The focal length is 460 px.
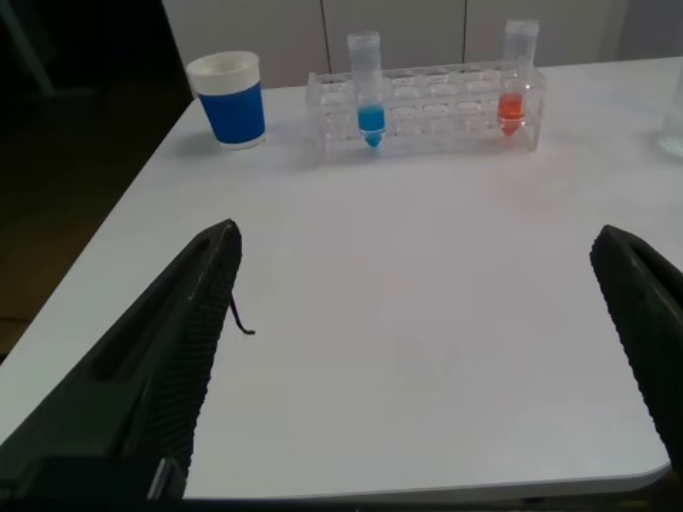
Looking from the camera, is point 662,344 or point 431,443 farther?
point 431,443

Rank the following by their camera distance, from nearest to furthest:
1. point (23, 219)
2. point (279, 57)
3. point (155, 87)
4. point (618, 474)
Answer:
point (618, 474)
point (279, 57)
point (23, 219)
point (155, 87)

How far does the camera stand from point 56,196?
2.116 m

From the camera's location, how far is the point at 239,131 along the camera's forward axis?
528mm

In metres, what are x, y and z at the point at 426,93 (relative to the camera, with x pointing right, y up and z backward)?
(0.085, 0.163, -0.454)

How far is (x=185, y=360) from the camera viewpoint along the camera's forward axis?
85 millimetres

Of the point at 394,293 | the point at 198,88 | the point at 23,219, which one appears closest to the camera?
the point at 394,293

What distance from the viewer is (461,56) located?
1333 millimetres

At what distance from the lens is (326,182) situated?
464mm

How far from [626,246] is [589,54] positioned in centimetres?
121.5

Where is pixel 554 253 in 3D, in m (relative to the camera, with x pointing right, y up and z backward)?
(0.166, 0.002, -0.348)

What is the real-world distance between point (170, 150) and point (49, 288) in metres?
1.354

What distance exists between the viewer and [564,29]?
3.557 ft

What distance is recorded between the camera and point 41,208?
205.3 cm

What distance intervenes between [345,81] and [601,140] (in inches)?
11.06

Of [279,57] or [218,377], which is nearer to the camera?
[218,377]

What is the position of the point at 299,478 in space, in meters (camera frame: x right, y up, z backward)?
(-0.022, -0.118, -0.245)

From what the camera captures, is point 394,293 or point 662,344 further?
point 394,293

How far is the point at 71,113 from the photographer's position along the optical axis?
285.8cm

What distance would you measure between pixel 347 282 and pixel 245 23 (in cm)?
112.6

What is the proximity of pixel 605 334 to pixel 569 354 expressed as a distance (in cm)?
3.1

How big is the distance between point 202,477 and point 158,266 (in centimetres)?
19.3

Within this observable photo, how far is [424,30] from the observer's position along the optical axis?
4.235ft
